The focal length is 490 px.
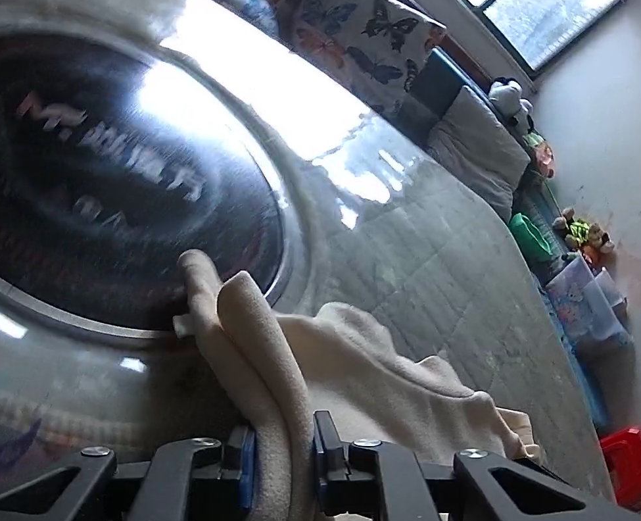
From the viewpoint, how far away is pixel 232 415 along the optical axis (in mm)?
188

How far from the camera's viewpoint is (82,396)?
0.494 ft

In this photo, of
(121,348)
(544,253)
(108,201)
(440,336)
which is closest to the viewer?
(121,348)

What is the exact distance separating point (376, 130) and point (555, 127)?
2.758 m

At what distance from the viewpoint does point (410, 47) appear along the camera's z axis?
6.365 ft

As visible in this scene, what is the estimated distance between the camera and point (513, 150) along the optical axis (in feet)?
7.676

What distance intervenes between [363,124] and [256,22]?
1.235m

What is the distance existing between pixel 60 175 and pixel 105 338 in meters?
0.088

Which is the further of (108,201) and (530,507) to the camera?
(108,201)

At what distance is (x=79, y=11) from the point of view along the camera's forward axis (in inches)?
12.07

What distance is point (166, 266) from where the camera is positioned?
0.221 m

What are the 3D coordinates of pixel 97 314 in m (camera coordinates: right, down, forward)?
(-0.088, 0.020, 0.178)

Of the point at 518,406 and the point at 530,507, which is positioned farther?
the point at 518,406

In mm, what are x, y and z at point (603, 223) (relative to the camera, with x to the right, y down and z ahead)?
(1526, -223, 2302)

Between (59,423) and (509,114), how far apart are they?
265.2 cm

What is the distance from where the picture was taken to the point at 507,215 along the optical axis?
90.92 inches

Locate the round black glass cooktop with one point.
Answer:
(83, 183)

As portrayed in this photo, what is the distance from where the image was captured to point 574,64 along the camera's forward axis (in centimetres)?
282.5
